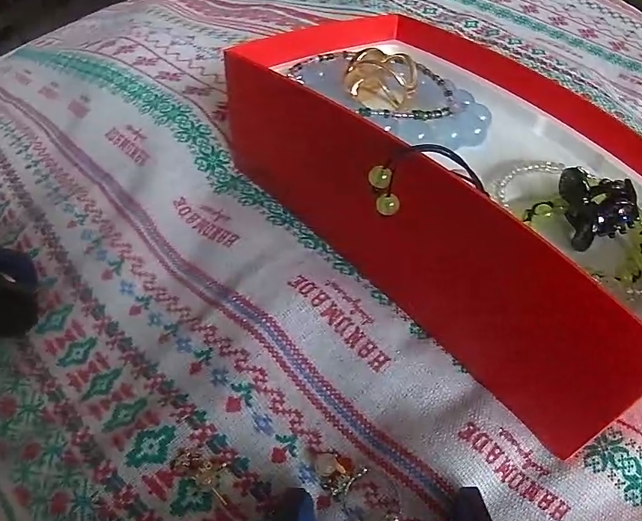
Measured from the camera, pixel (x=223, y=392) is twelve centimetres away.
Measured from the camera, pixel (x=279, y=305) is fourteen centimetres away.
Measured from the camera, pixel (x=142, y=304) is fifteen centimetres away.
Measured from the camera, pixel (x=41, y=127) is twenty-four centimetres away.
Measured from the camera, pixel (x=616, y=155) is fifteen centimetres away.
